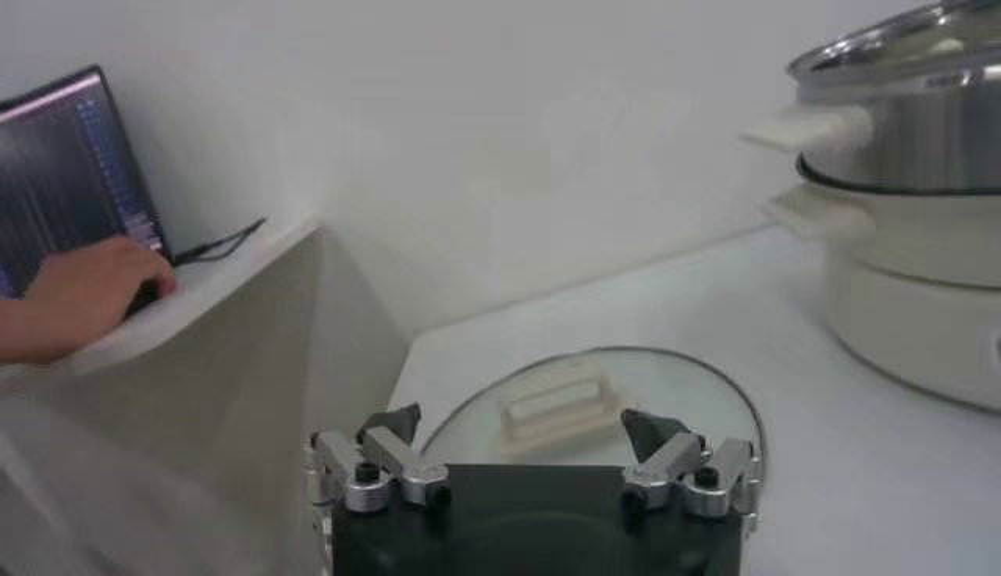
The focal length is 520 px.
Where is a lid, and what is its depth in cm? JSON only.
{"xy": [540, 418], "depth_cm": 40.4}
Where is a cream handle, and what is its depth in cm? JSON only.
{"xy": [825, 218], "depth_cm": 33.4}
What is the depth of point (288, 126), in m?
0.626
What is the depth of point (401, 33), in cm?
58.2
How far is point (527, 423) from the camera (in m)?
0.404
